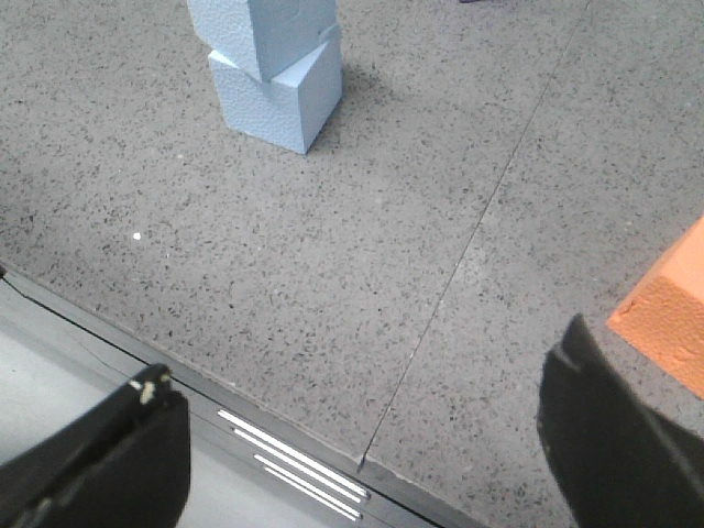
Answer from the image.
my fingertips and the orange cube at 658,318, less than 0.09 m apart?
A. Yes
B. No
B
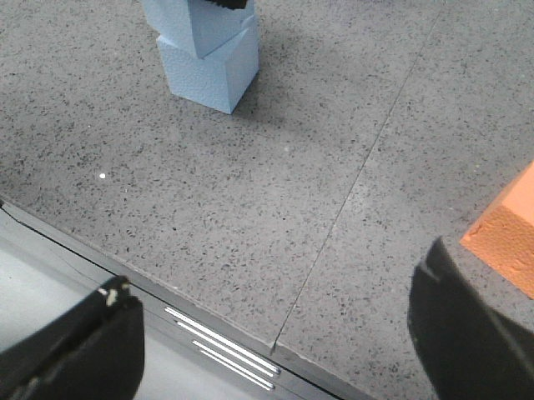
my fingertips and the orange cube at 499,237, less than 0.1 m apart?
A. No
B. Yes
A
